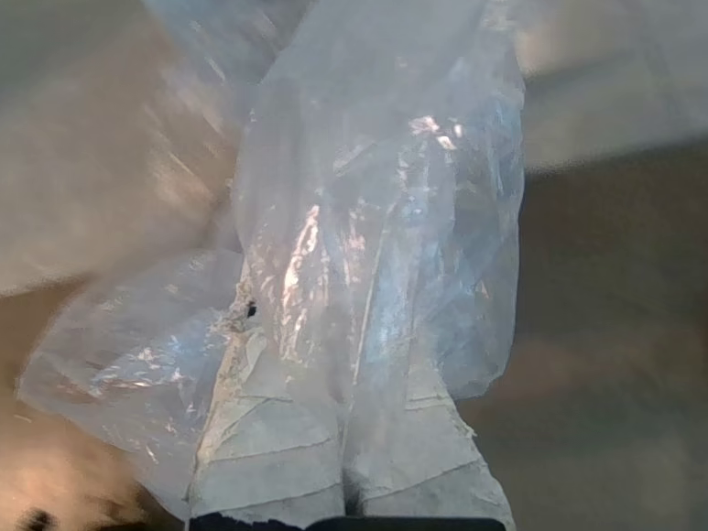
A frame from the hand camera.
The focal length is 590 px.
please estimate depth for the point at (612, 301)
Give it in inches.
Approximately 32.1in
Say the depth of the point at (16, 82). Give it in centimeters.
Approximately 93.2cm
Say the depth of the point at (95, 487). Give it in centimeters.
Approximately 77.6cm
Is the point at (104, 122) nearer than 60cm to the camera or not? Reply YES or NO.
NO
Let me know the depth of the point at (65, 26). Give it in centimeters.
Approximately 95.4cm
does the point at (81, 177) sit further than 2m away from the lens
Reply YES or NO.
NO
